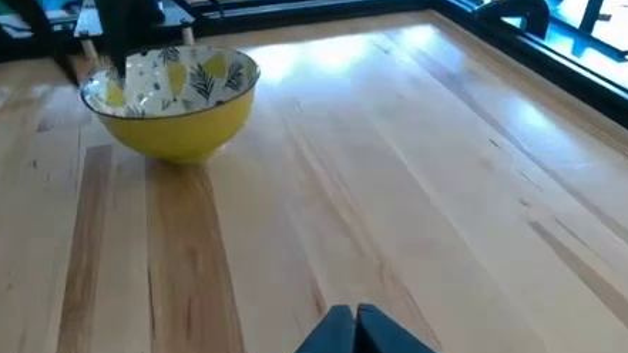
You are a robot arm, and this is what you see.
### Please say whether the bowl at (192, 74) appears left or right of the beige board at (91, 283) in the photo.
Right.

### Which way, up or down in the image, would the bowl at (192, 74) have to slide to end up at the beige board at (91, 283)?
Down.

### width of the bowl at (192, 74) less than 200mm?
Yes.

